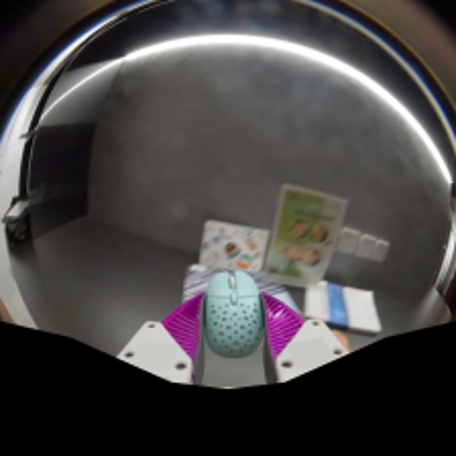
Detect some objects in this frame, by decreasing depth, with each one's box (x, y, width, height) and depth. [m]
white wall socket: [338, 228, 22, 26]; 0.552 m
white wall socket: [356, 234, 21, 27]; 0.549 m
green framed poster: [265, 185, 83, 102]; 0.496 m
white and blue packet: [303, 281, 80, 53]; 0.427 m

